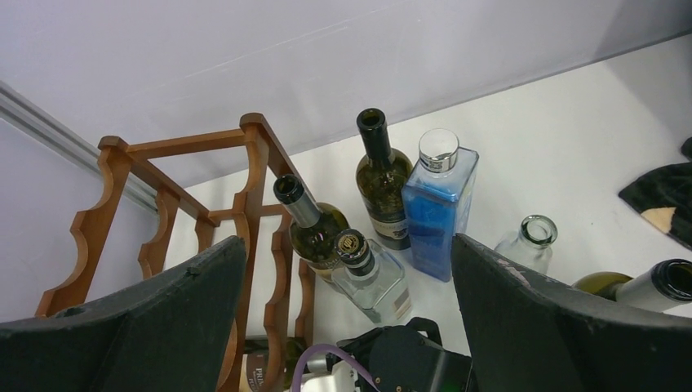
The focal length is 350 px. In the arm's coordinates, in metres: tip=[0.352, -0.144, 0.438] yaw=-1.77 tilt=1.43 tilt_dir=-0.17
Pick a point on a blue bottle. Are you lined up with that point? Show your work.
Blue bottle: pixel (438, 188)
Where the gripper would land if it went straight down: (410, 359)
Error right in the image ≈ 0.052 m
Error up in the image ≈ 0.111 m
Image right, in the arm's axes = (cos(yaw), sin(yaw)) = (cos(-1.77), sin(-1.77)) = (-0.198, -0.980)
Image up, in the arm's axes = (-sin(yaw), cos(yaw)) = (0.980, -0.198)
Move = error right × image right + error up × image up = 0.052 × (-0.198, -0.980) + 0.111 × (0.980, -0.198) = (0.098, -0.073) m
New position = tip + move = (0.352, -0.144) + (0.098, -0.073) = (0.450, -0.217) m
Length of the move = √(0.098² + (-0.073)²) = 0.122 m
Lined up (within 0.02 m)? 0.122 ≥ 0.02, so no
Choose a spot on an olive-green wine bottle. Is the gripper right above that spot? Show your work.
Olive-green wine bottle: pixel (383, 171)
Where the gripper would land if it went straight down: (410, 359)
Error right in the image ≈ -0.002 m
Error up in the image ≈ 0.179 m
Image right, in the arm's axes = (cos(yaw), sin(yaw)) = (cos(-1.77), sin(-1.77)) = (-0.198, -0.980)
Image up, in the arm's axes = (-sin(yaw), cos(yaw)) = (0.980, -0.198)
Move = error right × image right + error up × image up = -0.002 × (-0.198, -0.980) + 0.179 × (0.980, -0.198) = (0.176, -0.033) m
New position = tip + move = (0.352, -0.144) + (0.176, -0.033) = (0.528, -0.177) m
Length of the move = √(0.176² + (-0.033)²) = 0.179 m
Lined up (within 0.02 m)? 0.179 ≥ 0.02, so no
